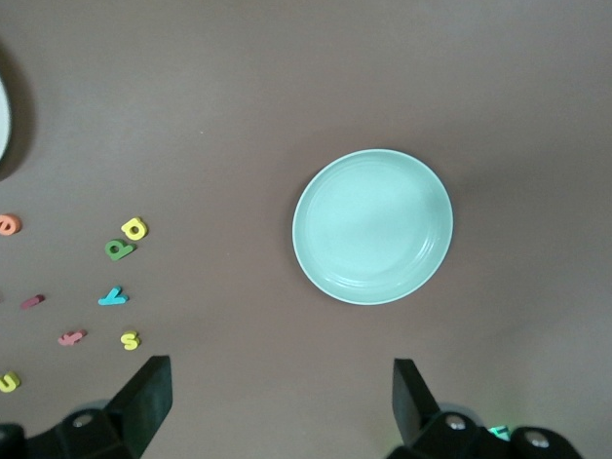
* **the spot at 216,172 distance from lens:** 17.9 inches
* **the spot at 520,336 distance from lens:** 21.1 inches
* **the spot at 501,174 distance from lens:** 18.4 inches
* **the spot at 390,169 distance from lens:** 17.8 inches
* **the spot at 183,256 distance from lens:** 19.1 inches
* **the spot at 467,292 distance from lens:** 20.2 inches
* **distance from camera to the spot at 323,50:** 16.5 inches
